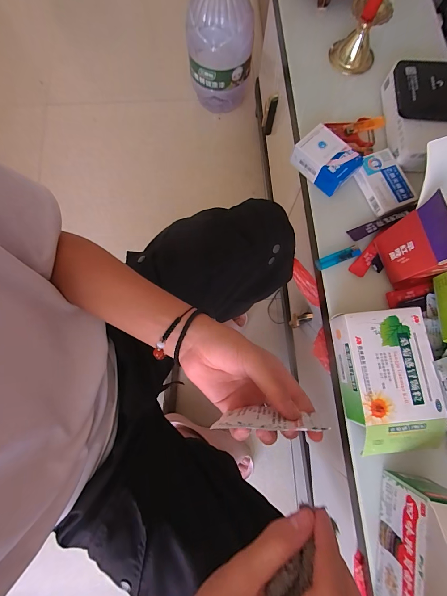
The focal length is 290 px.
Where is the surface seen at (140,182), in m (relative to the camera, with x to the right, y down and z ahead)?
(-0.307, -0.429, 1.066)

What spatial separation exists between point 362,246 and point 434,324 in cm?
16.3

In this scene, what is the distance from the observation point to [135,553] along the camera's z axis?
1.158 ft

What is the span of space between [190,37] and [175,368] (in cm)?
98.9

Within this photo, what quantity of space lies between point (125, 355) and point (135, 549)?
0.243 m

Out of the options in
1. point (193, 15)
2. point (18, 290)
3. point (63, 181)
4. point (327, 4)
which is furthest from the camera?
point (63, 181)

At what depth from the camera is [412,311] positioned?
41.5cm

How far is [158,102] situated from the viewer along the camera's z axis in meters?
1.148

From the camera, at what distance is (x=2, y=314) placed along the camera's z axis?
9.61 inches

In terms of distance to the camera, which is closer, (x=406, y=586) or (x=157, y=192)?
(x=406, y=586)

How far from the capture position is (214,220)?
45.0cm

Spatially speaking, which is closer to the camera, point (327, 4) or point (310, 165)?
point (310, 165)

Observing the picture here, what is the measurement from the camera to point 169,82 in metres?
1.142

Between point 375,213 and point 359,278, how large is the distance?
123 mm

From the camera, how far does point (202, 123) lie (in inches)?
45.62

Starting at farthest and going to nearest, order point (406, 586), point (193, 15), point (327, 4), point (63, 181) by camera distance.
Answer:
1. point (63, 181)
2. point (193, 15)
3. point (327, 4)
4. point (406, 586)

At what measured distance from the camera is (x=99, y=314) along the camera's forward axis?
33.5cm

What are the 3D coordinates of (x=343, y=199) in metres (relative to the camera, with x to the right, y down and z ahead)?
(0.219, -0.181, 0.527)

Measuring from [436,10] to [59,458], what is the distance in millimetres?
1262

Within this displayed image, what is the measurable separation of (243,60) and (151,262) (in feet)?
2.871

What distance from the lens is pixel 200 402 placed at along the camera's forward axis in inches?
32.13

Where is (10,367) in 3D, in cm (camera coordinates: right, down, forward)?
(-18.1, 5.9, 24.4)
